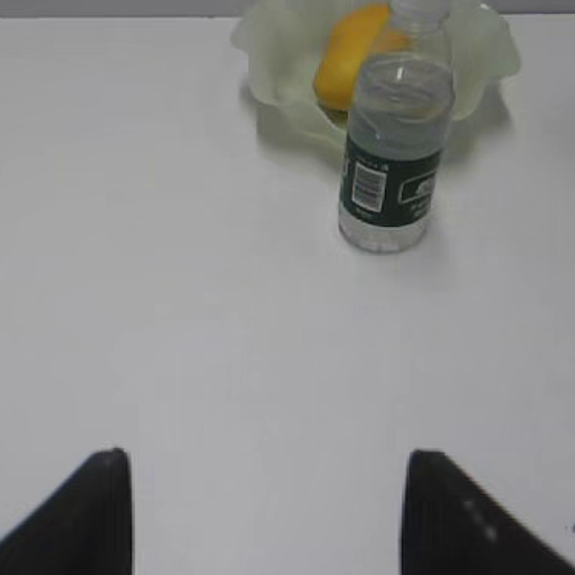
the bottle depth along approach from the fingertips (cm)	32.3
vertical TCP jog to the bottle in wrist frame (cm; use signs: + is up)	3.4
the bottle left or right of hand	right
